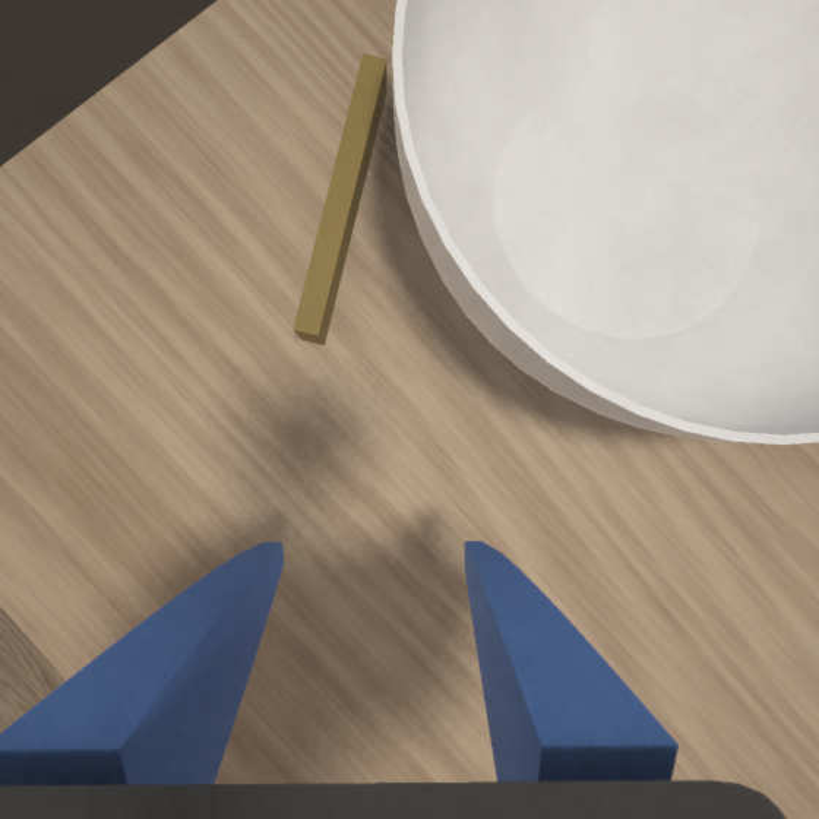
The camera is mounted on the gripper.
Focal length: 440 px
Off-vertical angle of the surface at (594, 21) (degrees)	51
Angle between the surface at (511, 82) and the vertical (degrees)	57
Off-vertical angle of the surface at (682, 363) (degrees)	55
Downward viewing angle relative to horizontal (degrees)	85
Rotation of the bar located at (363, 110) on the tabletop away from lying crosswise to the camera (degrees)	77
